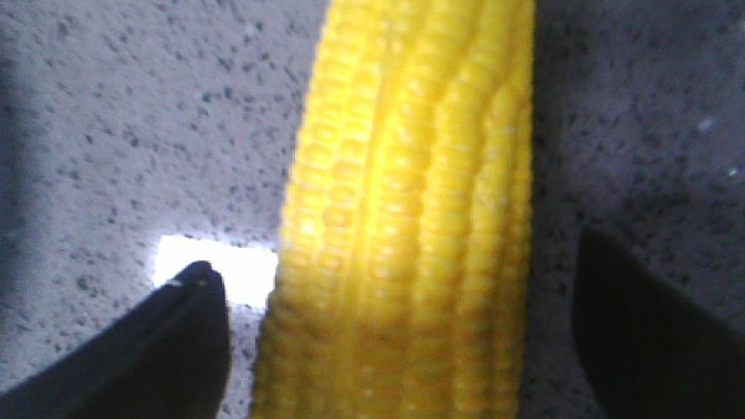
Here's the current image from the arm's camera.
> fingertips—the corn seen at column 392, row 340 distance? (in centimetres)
1.7
